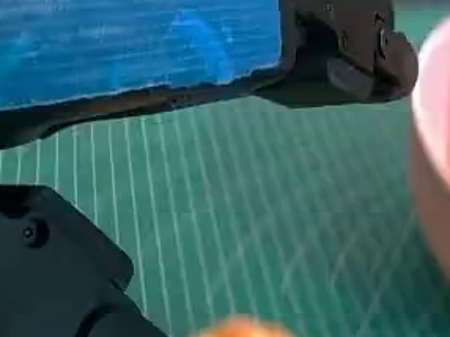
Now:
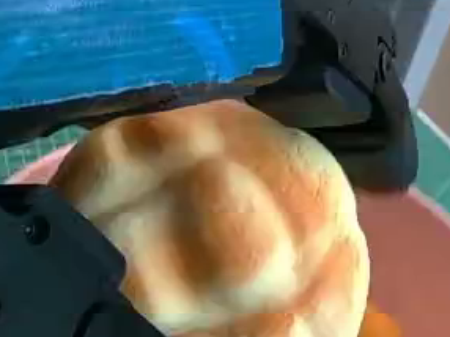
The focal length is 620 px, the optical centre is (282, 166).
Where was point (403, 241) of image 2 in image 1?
out of view
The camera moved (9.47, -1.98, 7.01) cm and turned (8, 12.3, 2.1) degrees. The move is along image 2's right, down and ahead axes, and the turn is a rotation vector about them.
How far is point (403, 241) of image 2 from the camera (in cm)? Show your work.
Match in image 1: out of view, so can't triangulate
Estimated depth ≈ 27.8 cm
